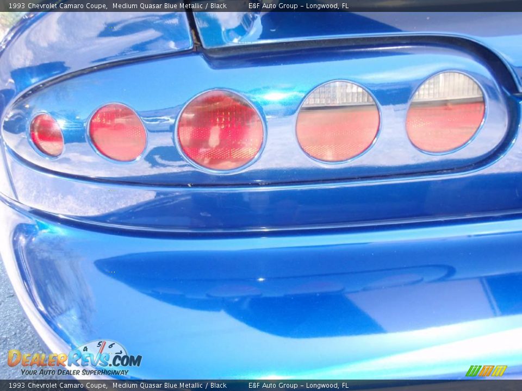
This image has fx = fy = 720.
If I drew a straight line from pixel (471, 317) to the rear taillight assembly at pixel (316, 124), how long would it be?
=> 11.0 inches.
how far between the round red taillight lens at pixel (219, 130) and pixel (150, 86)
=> 3.5 inches.
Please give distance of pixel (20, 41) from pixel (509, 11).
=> 21.0 inches.
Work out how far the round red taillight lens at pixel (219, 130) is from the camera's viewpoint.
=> 31.5 inches.
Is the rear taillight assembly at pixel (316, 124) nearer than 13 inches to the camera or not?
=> No.
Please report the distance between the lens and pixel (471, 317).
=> 31.9 inches.
